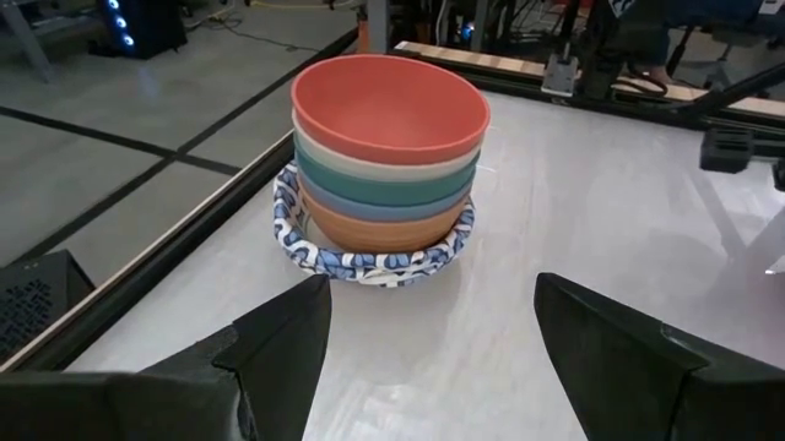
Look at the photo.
Measured at the fingertips, my distance to the red bowl at (388,109) is 11.0 inches.
To line the gripper up with the orange bowl at (361,237), it needs to move 1.5 inches to the left.
From the lens, the orange bowl at (361,237) is about 12.5 inches away.
